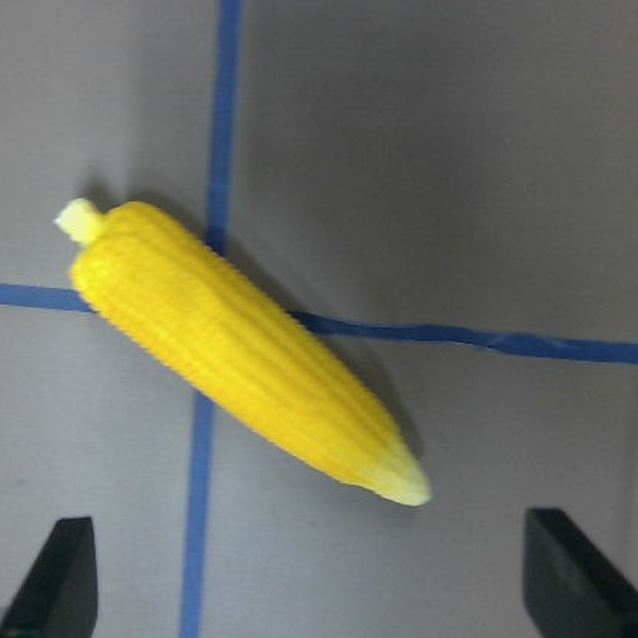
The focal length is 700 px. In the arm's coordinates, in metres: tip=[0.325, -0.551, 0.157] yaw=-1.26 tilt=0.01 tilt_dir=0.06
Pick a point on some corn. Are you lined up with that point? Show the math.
Corn: at (162, 288)
Where the gripper would land: (281, 387)
Offset right in the picture ≈ -0.047 m
Offset up in the picture ≈ 0.042 m
Picture right, in the arm's axes = (cos(yaw), sin(yaw)) = (cos(-1.26), sin(-1.26)) = (0.306, -0.952)
Picture up, in the arm's axes = (-sin(yaw), cos(yaw)) = (0.952, 0.306)
Move = offset right × picture right + offset up × picture up = -0.047 × (0.306, -0.952) + 0.042 × (0.952, 0.306) = (0.026, 0.058) m
Goal = tip + move = (0.325, -0.551) + (0.026, 0.058) = (0.351, -0.493) m
Distance to move = √(0.026² + 0.058²) = 0.064 m
Lined up (within 0.02 m)? 0.064 ≥ 0.02, so no
